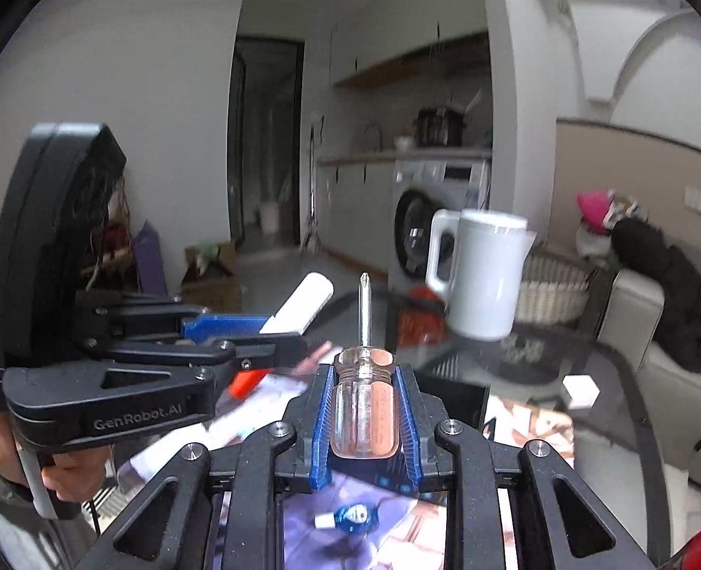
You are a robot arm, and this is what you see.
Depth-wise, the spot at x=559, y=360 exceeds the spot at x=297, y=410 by 33.0 cm.
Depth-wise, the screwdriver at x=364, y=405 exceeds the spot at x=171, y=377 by 2.4 cm.
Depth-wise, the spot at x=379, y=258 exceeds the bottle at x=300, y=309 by 189.6 cm.
